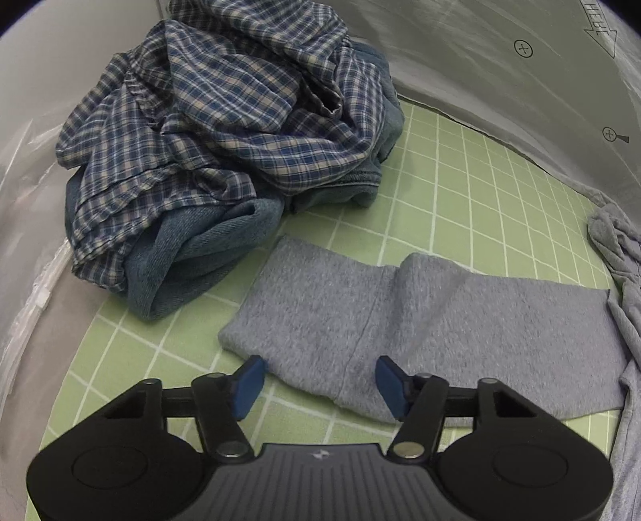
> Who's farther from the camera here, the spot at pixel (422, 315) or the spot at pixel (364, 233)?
The spot at pixel (364, 233) is further away.
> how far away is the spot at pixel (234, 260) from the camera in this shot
Estimated at 19.9 cm.
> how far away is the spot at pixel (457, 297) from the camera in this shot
Approximately 20.8 cm.
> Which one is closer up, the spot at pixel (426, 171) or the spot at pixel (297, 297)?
The spot at pixel (297, 297) is the nearer one.
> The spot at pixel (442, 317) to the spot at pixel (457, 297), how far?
Somewhere around 2.3 cm.
